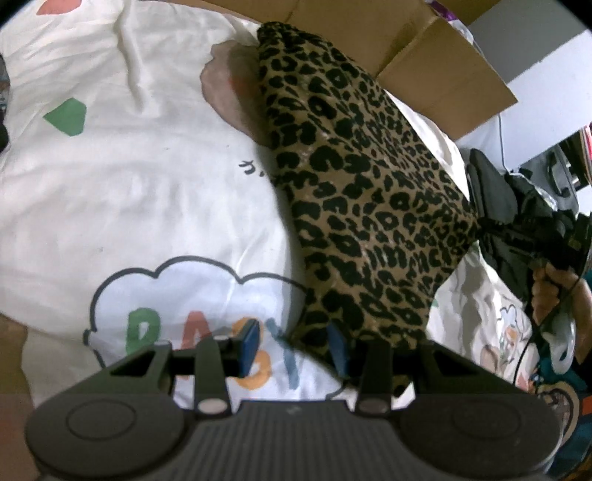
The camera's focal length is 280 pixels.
Input: How far is point (321, 192) from me, looking through this camera, in cm? Round it.
Output: 20
Input: Judge whether point (237, 279) lies more than 7 cm away from the camera.
Output: Yes
Input: Judge whether point (75, 379) lies more than 24 cm away from the camera.
Output: No
Input: Can you estimate how far point (435, 183) is from point (75, 379), in cm? Round it.
Output: 39
Input: Compute the depth of point (252, 248) in camera coordinates. In cm, please. Round it.
Output: 18
Input: Checking: how far is point (447, 245) from my camera right now, in cm? Round it.
Output: 28
Input: Point (242, 342) nearer to the lens than point (435, 183)?
Output: Yes
Input: Compute the norm of the vector from point (447, 245) to point (321, 192). In cm, please. Round it.
Output: 18
